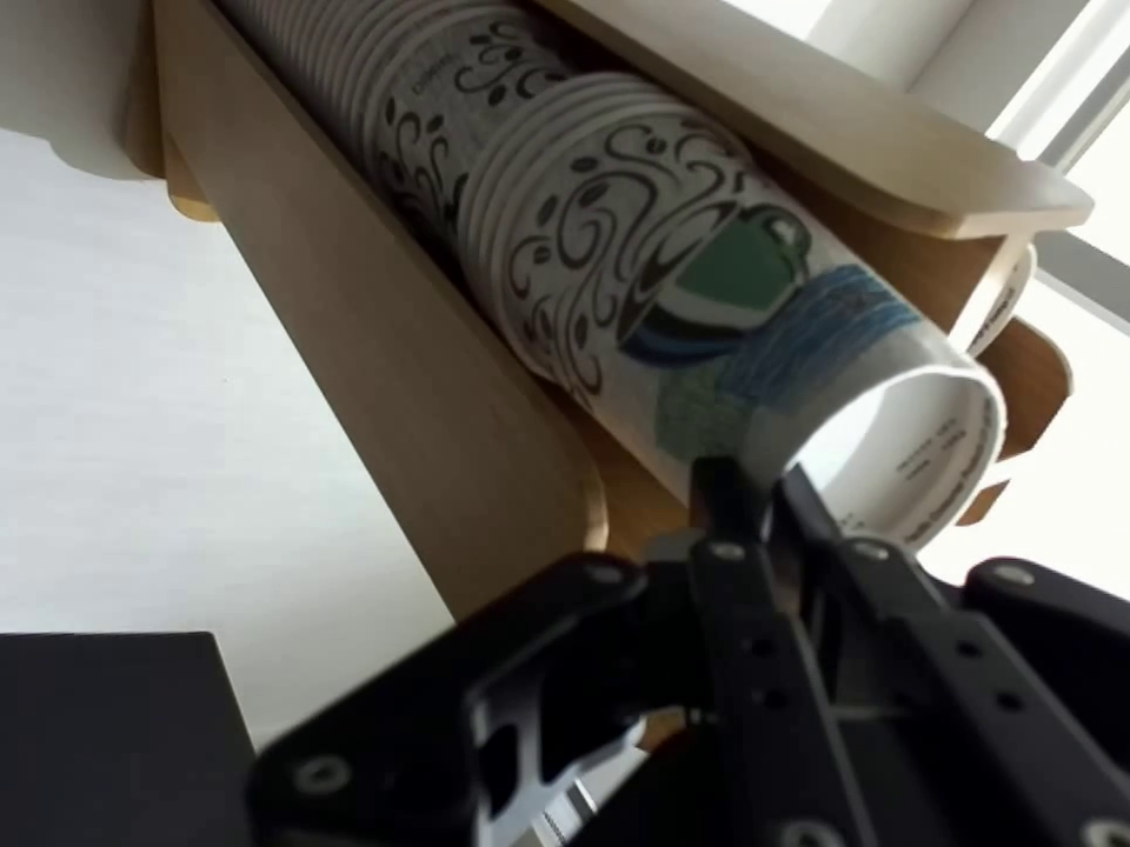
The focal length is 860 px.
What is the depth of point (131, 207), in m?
0.54
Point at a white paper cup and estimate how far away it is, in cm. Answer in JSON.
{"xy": [716, 327], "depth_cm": 18.1}
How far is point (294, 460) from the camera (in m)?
0.75
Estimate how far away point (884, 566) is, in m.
0.12
